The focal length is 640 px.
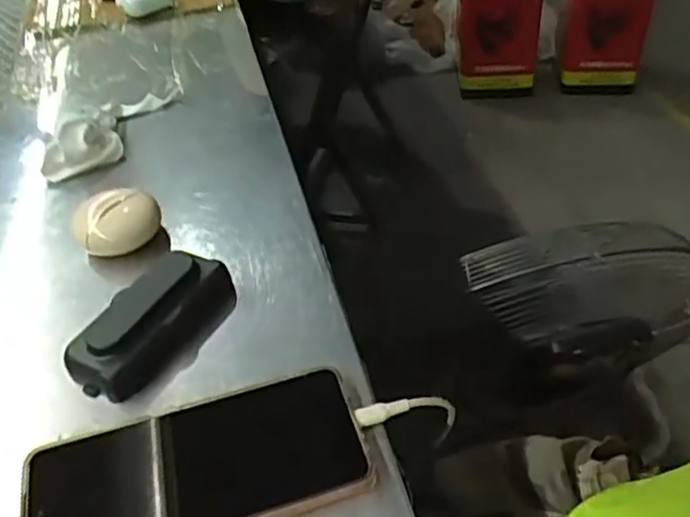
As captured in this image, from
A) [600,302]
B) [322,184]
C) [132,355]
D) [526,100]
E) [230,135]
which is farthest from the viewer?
[526,100]

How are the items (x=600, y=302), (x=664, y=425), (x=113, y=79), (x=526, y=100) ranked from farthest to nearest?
(x=526, y=100) → (x=664, y=425) → (x=600, y=302) → (x=113, y=79)

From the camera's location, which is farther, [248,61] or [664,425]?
[664,425]

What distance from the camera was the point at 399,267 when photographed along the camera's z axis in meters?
1.824

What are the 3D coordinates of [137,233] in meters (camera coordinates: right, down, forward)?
(-0.143, -0.017, 0.459)

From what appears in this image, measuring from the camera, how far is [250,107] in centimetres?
58.0

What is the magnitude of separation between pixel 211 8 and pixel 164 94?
0.498 ft

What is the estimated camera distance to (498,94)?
1827mm

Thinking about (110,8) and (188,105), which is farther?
(110,8)

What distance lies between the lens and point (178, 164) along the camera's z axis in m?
0.535

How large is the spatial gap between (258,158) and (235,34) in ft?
0.728

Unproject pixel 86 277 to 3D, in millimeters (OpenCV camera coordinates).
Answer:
(-176, 13, 455)

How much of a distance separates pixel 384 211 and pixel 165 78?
1.099 m

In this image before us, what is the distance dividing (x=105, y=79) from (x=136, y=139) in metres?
0.119

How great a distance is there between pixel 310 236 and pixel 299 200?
0.042m

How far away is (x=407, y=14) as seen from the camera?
1736 mm

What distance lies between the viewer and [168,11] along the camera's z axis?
71.6cm

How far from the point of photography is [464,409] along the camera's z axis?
1.017 metres

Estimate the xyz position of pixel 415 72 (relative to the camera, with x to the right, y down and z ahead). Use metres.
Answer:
(0.211, -0.553, 1.896)

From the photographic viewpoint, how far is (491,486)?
47.5 cm

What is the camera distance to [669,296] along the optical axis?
983mm

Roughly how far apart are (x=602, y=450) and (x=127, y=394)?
34.4cm

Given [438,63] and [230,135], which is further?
[438,63]
